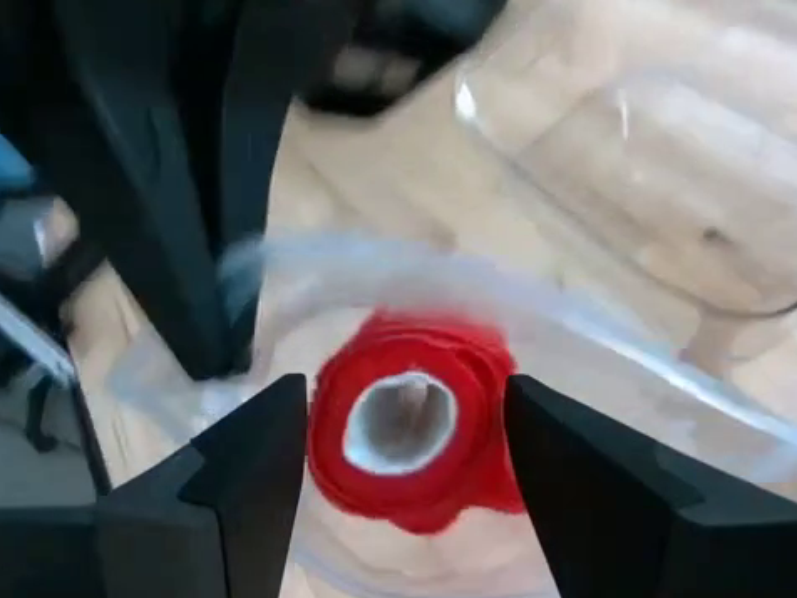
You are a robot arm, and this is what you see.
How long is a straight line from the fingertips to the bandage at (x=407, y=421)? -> 0.5 cm
